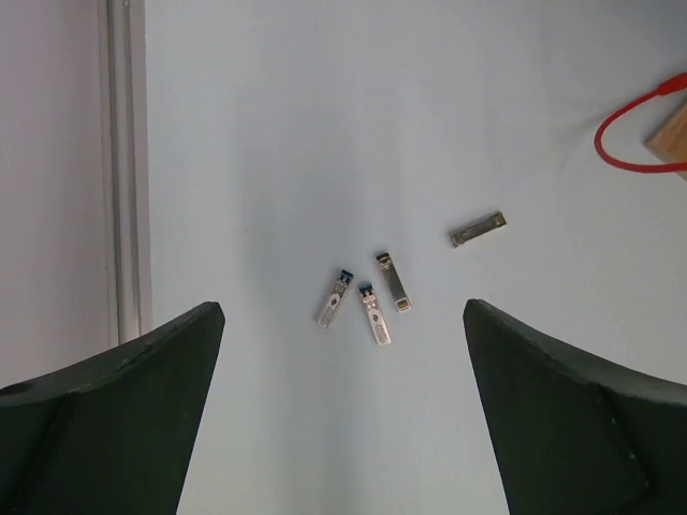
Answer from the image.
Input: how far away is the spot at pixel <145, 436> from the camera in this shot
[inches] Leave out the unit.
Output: 3.7
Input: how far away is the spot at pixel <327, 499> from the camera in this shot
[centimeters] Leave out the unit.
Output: 40.8
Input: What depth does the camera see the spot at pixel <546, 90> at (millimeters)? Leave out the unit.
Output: 401
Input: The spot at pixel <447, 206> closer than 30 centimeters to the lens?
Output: No
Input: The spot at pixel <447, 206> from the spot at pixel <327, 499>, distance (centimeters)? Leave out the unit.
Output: 30.9
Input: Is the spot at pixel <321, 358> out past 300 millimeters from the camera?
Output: Yes
